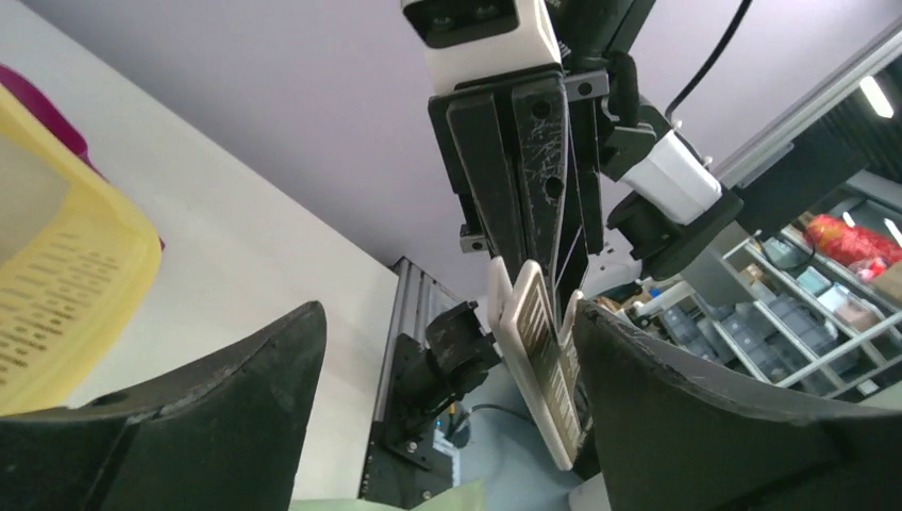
> The distance from the gripper fingertips to the clip located at (541,363) is what? Use cm. Just the number.
3.7
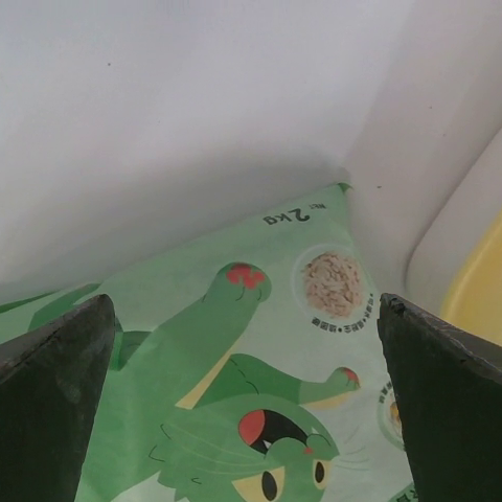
> The distance from the gripper fingertips to the bag located at (243,366) is what? Use cm. Just the number.
6.7
